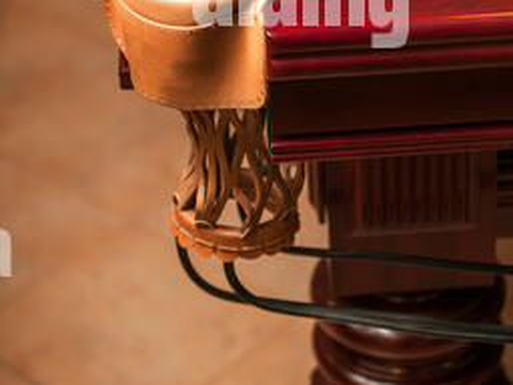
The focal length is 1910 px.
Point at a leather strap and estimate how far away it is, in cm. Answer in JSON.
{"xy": [185, 31], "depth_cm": 140.8}
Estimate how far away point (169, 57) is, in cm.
143.0
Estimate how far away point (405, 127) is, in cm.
146.2
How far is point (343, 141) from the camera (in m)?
1.457
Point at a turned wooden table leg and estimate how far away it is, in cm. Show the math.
Position in the image: (409, 377)
Endpoints: (313, 377), (507, 379)
Size in the image = sqrt((507 - 313)^2 + (379 - 377)^2) = 194 px
Physical size ≈ 18.1 cm
Distance = focal length * physical size / size in the image = 1910 * 18.1 / 194 = 178.2 cm
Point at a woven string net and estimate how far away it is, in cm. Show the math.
Position in the image: (235, 187)
Endpoints: (221, 111), (249, 257)
Size in the image = sqrt((249 - 221)^2 + (257 - 111)^2) = 149 px
Physical size ≈ 12.1 cm
Distance = focal length * physical size / size in the image = 1910 * 12.1 / 149 = 155.1 cm
